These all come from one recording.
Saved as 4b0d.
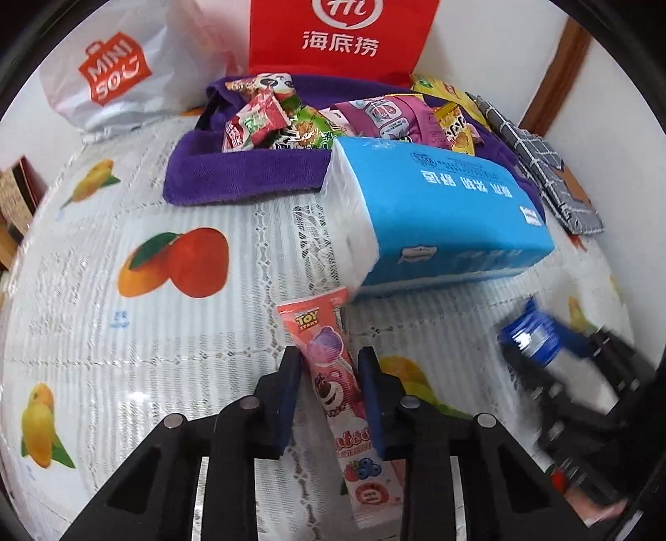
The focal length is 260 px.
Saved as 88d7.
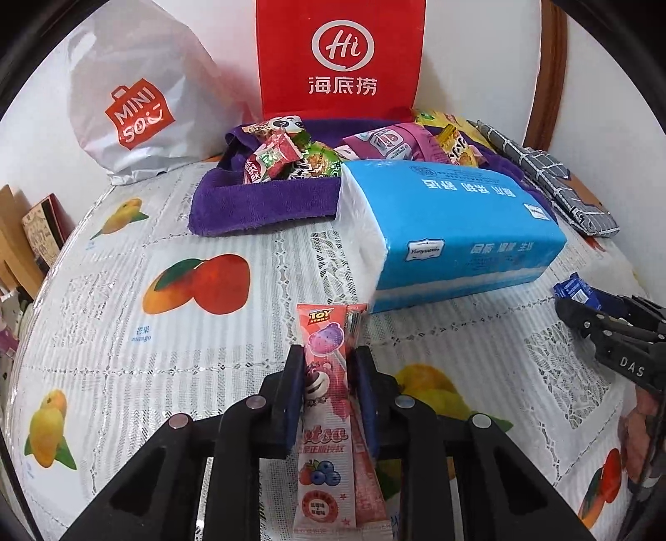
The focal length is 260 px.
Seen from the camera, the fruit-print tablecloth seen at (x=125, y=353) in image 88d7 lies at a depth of 121 millimeters.
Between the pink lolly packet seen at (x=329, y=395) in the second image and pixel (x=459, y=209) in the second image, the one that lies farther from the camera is pixel (x=459, y=209) in the second image.
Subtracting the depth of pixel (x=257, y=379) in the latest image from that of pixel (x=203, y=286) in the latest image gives 37 millimeters.
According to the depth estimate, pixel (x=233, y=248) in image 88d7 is 180 millimeters from the camera.
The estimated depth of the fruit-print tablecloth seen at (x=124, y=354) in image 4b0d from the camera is 110 millimeters.
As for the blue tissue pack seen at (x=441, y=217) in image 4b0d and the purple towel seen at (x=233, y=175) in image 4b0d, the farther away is the purple towel.
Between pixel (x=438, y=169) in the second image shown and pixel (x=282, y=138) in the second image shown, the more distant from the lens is pixel (x=282, y=138) in the second image shown.
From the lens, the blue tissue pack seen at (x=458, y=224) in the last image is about 111 millimeters away.
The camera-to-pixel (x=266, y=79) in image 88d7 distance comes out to 251 millimeters.
